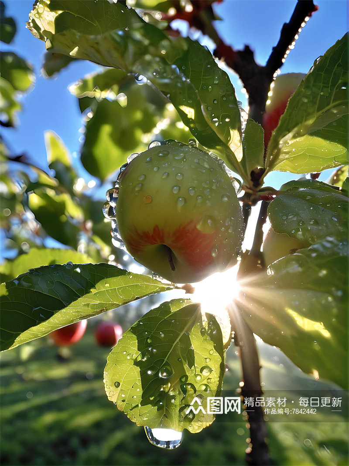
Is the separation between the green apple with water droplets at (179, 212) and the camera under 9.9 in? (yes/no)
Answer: Yes.
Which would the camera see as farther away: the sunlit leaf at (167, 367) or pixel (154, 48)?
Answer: The sunlit leaf at (167, 367).
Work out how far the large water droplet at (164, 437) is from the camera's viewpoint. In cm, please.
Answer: 21.3 cm.
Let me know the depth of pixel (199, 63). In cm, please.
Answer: 18.8 cm.
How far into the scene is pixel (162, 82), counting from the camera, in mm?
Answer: 167 mm.
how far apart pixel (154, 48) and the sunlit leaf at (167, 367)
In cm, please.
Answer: 14.5 cm.
